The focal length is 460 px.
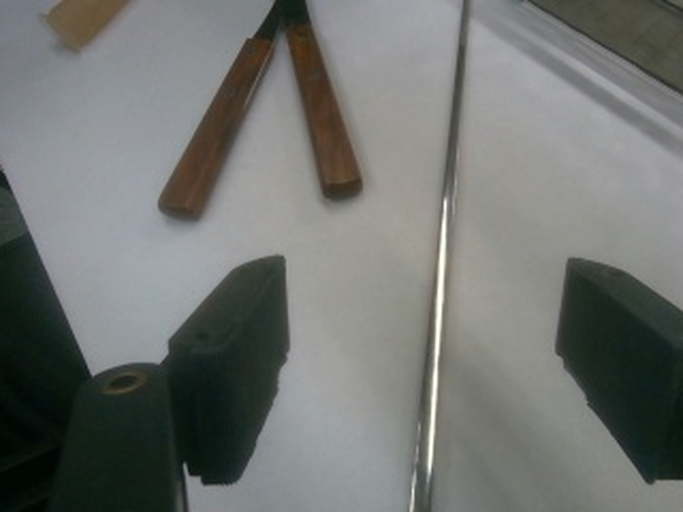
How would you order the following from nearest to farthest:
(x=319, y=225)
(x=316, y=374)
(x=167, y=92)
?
1. (x=316, y=374)
2. (x=319, y=225)
3. (x=167, y=92)

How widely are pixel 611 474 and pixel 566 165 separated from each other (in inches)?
4.33

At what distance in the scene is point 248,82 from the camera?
0.213 meters

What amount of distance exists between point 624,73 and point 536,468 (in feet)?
0.539

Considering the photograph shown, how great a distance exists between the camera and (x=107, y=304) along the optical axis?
184 millimetres

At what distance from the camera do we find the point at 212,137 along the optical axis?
0.199 metres

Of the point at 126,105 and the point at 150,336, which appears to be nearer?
the point at 150,336

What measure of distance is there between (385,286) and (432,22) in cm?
14.0

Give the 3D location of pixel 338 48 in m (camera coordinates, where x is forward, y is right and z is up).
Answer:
(0.225, -0.001, 0.101)

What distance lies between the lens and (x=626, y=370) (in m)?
0.074

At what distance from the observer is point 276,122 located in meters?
0.210

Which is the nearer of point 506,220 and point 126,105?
point 506,220

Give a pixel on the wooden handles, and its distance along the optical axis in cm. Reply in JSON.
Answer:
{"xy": [225, 118], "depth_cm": 20.3}

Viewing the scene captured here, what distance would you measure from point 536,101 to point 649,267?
0.083 m

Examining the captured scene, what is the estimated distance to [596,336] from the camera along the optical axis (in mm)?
83

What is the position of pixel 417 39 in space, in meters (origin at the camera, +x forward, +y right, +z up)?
(0.219, 0.036, 0.103)

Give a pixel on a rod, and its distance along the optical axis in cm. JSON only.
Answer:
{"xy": [442, 244], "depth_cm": 16.9}

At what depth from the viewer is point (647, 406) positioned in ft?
0.225

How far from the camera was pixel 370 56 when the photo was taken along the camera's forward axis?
219 millimetres
